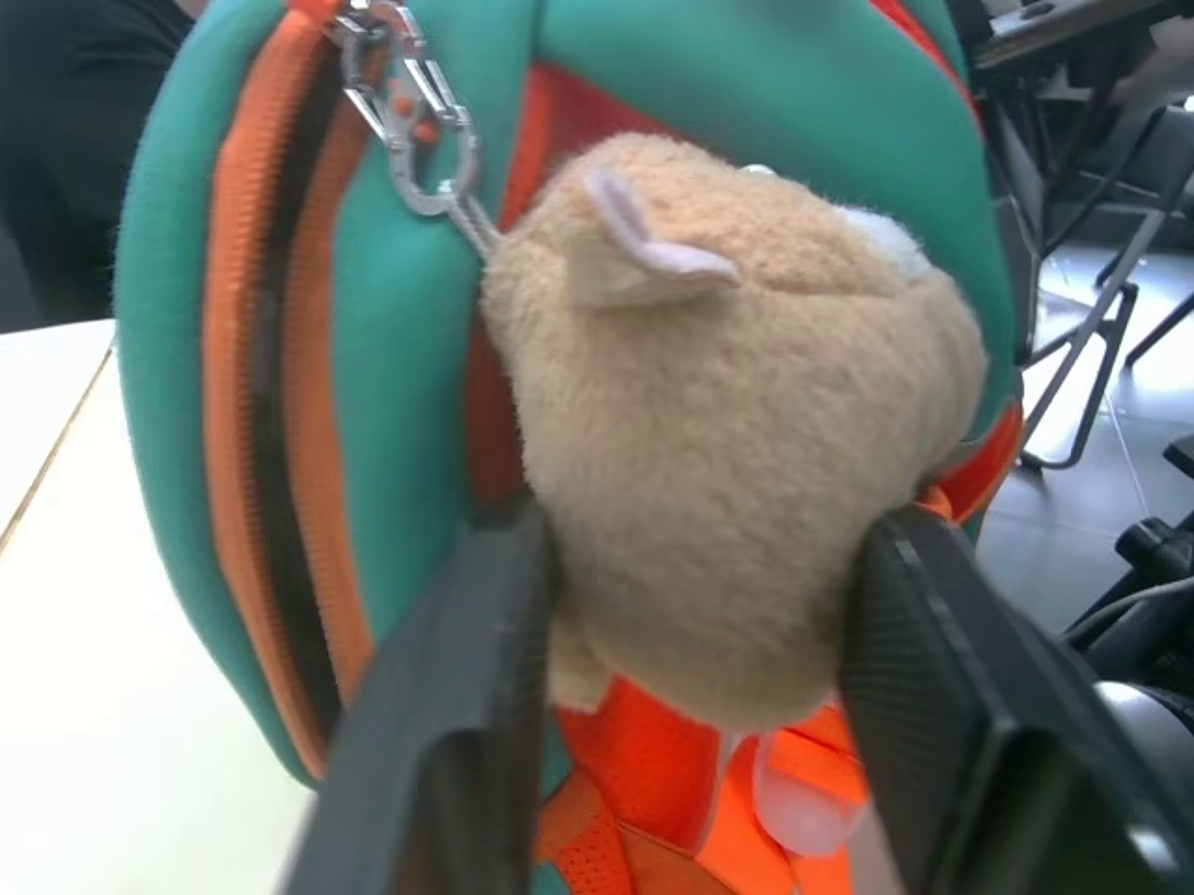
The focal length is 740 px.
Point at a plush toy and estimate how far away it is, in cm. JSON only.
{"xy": [743, 362], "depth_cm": 7.7}
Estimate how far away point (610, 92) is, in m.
0.099
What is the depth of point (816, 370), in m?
0.077
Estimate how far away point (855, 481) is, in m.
0.078
